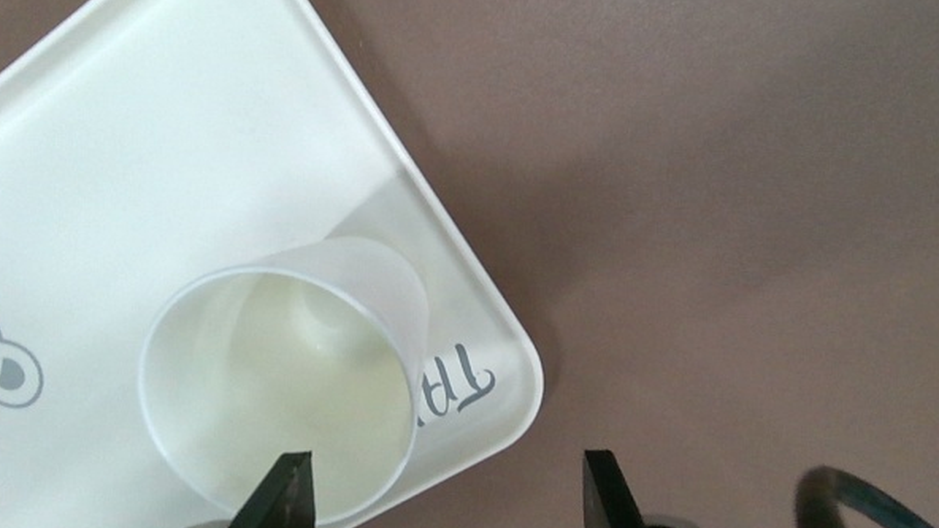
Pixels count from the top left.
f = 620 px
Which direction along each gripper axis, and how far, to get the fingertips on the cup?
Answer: The fingertips need to go 2.4 in to the left, 0.6 in up and 2.5 in forward.
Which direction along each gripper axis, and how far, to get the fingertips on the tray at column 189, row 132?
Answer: The fingertips need to go 4.0 in to the left, 3.8 in up and 3.1 in forward.
